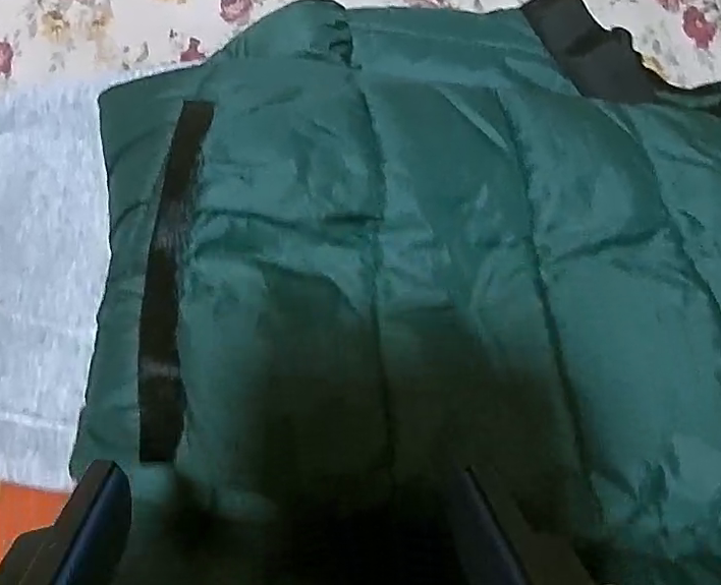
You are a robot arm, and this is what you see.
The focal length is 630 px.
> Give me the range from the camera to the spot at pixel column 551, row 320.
Roughly 15.9cm.
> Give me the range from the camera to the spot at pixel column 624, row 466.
Roughly 13.6cm.
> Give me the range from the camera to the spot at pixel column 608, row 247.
Roughly 17.4cm.
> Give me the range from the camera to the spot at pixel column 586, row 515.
Roughly 13.5cm.
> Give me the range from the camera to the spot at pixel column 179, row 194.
Roughly 16.2cm.
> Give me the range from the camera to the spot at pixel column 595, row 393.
Roughly 14.6cm.
